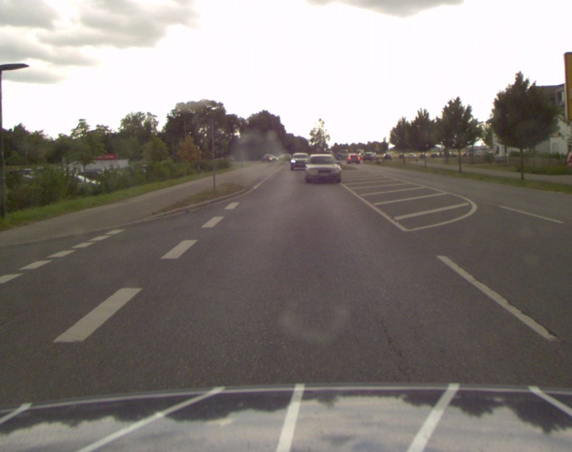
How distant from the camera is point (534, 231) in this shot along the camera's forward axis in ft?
29.5

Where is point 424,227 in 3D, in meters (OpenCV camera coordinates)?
(3.00, -0.01, 9.75)

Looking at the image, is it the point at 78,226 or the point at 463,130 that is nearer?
the point at 78,226

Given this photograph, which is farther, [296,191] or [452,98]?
[452,98]

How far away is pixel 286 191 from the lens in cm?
1872

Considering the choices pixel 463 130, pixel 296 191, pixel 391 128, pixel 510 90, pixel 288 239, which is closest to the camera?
pixel 288 239

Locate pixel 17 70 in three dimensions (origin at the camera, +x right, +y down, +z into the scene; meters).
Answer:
(-6.58, -3.85, 11.02)

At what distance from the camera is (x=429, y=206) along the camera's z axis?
13.2 meters

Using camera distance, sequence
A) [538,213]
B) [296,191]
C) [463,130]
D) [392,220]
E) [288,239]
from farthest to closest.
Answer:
[463,130] → [296,191] → [538,213] → [392,220] → [288,239]

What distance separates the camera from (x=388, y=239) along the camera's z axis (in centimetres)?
849

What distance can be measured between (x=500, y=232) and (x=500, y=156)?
5366 cm

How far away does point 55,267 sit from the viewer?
7.35 meters

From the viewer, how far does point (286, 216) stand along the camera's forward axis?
11778mm

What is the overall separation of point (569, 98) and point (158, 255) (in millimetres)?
17424

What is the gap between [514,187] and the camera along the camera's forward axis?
1955cm

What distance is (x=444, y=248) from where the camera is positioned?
7.69 meters

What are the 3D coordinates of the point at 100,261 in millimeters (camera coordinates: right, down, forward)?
(-2949, 523, 7594)

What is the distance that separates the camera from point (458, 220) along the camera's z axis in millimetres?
10518

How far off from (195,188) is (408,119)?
47269mm

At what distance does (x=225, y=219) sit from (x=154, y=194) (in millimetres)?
10848

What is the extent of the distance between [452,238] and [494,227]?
166 cm

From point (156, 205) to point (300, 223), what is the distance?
7.52m

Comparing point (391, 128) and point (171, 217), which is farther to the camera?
point (391, 128)
